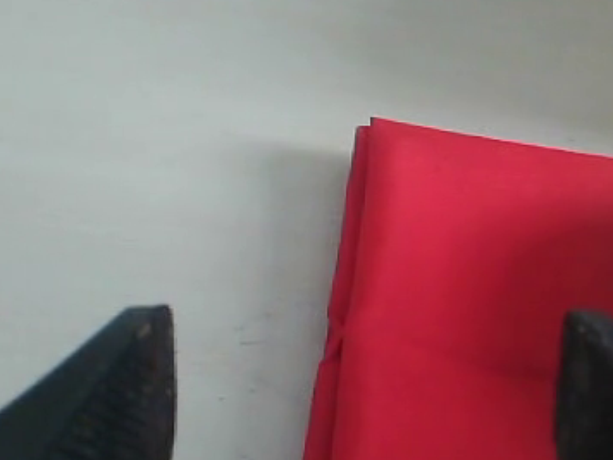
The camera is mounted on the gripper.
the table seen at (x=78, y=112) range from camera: 47 centimetres
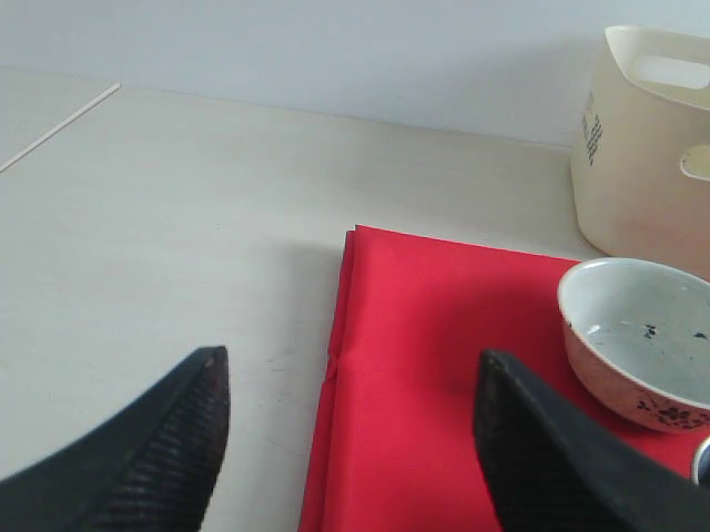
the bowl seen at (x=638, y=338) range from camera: 36 centimetres
